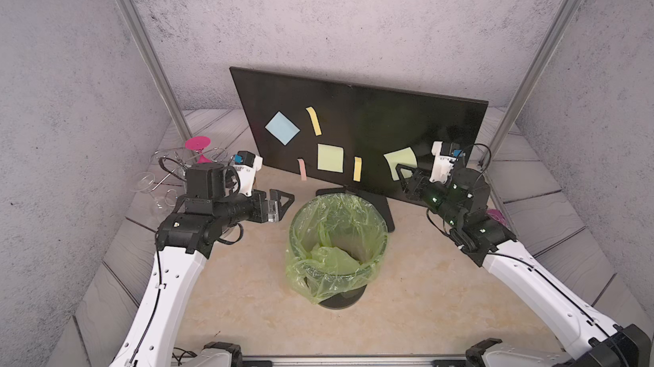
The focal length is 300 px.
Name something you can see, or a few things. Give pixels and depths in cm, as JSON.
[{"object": "small yellow strip note", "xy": [358, 160], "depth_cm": 82.2}, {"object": "green square sticky note", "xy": [330, 158], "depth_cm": 82.9}, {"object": "small pink strip note", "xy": [303, 171], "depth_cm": 93.1}, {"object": "yellow strip sticky note", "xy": [317, 129], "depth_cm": 77.2}, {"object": "green plastic bin liner", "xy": [337, 240], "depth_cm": 88.3}, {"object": "black mesh trash bin", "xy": [336, 241], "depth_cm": 88.4}]
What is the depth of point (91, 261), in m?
0.696
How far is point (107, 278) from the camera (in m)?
0.744
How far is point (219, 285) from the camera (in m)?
0.908
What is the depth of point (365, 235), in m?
0.830
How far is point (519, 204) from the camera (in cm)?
106.7
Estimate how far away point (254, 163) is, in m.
0.630
